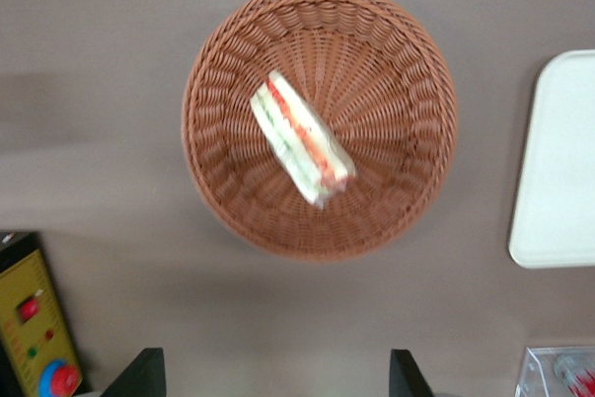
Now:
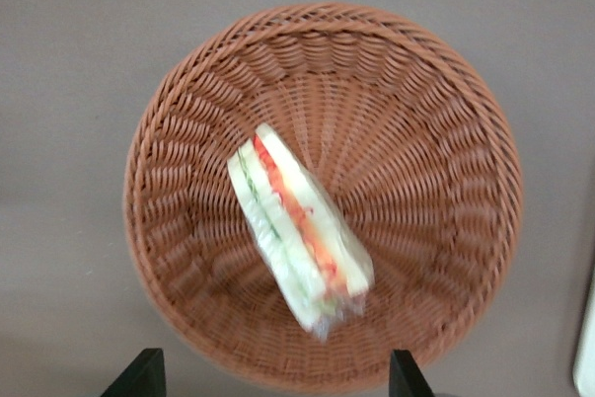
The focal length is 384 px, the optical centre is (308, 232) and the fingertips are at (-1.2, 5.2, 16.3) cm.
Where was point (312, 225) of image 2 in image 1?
[311, 138]
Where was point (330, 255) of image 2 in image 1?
[323, 156]
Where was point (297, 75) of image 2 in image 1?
[295, 32]
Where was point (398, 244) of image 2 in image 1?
[375, 154]
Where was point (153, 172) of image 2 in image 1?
[200, 110]
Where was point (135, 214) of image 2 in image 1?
[190, 141]
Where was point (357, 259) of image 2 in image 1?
[342, 159]
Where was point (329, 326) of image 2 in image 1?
[324, 201]
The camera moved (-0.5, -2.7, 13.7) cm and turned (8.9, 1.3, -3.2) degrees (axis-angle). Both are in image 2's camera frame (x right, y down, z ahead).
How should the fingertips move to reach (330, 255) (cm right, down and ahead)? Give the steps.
Same point in image 1: (323, 156)
Lens distortion: small
Corrected for the turn = (323, 156) rotated by (-8.9, -1.3, 3.2) degrees = (317, 217)
Shift in y = 217 - 255 = -38 px
Pixels from centre = 217 - 232 = -15 px
Depth = (focal length · move down - pixels from centre · move ahead) / shift = (384 · (-2.7) - (-15) · 13.7) / (-38) = (-1036.8 - (-205.5)) / (-38) = -831.3 / (-38) = 21.9 cm
Right of the camera = (x - centre x) · depth / focal length = (330 - 308) · 21.9 / 384 = 1.3 cm
Down from the camera = (y - centre y) · depth / focal length = (255 - 232) · 21.9 / 384 = 1.3 cm
From the fingertips = (right, down, depth) - fingertips = (1.3, 1.3, 21.9) - (-1.2, 5.2, 16.3) = (2.5, -3.9, 5.6) cm
Between the fingers? no
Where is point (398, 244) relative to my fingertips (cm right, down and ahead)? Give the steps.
Same point in image 1: (375, 154)
Lens distortion: small
Corrected for the turn = (375, 154) rotated by (-8.9, -1.3, 3.2) degrees = (367, 218)
Shift in x = 367 - 398 = -31 px
Pixels from centre = 367 - 308 = 59 px
Depth = (focal length · move right - pixels from centre · move ahead) / shift = (384 · (-0.5) - 59 · 13.7) / (-31) = (-192 - 808.3) / (-31) = -1000.3 / (-31) = 32.3 cm
Right of the camera = (x - centre x) · depth / focal length = (398 - 308) · 32.3 / 384 = 7.6 cm
Down from the camera = (y - centre y) · depth / focal length = (244 - 232) · 32.3 / 384 = 1.0 cm
From the fingertips = (right, down, depth) - fingertips = (7.6, 1.0, 32.3) - (-1.2, 5.2, 16.3) = (8.8, -4.2, 16.0) cm
Between the fingers? no
